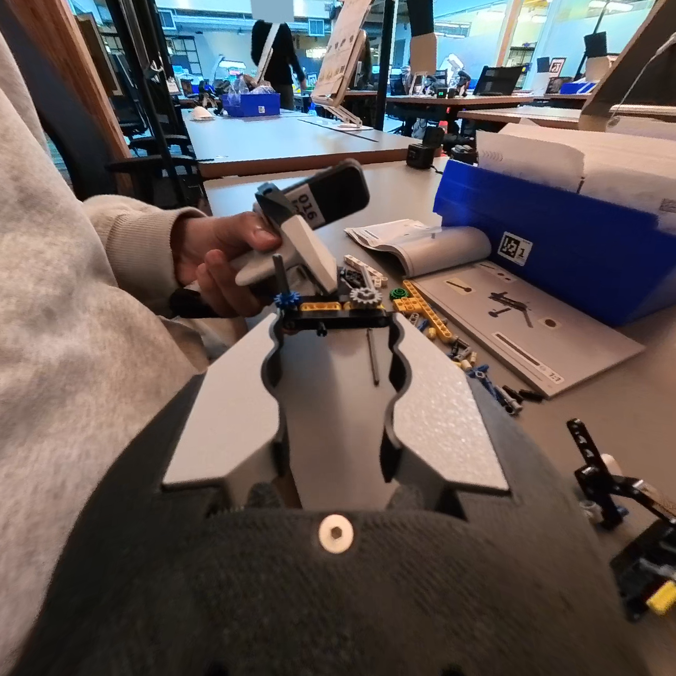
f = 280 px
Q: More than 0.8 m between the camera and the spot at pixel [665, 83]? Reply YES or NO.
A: NO.
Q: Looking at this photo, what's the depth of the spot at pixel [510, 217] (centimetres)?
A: ~33.6 cm.
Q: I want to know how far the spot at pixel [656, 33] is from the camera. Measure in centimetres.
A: ~35.1 cm.
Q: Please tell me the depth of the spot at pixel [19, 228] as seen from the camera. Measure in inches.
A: ~6.1 in.
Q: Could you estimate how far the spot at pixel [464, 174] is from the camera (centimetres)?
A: ~37.3 cm.
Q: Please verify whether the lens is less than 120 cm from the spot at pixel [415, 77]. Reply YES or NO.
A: NO.
